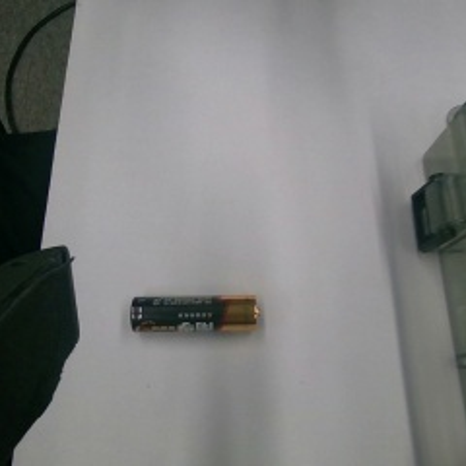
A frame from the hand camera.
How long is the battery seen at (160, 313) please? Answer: close to 1.9 inches
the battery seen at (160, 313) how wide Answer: Around 0.5 inches across.
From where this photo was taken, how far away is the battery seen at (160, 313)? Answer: Depth: 6.4 inches.
